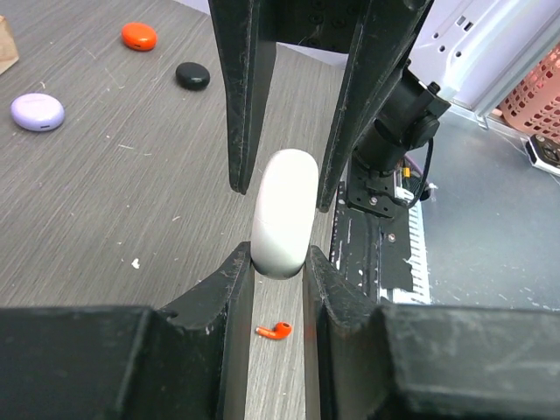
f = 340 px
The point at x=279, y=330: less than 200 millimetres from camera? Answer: No.
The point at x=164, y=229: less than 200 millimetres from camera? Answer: No.
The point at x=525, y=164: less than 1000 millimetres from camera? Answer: Yes.
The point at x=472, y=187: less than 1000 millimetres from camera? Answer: Yes.
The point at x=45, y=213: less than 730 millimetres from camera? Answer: Yes.
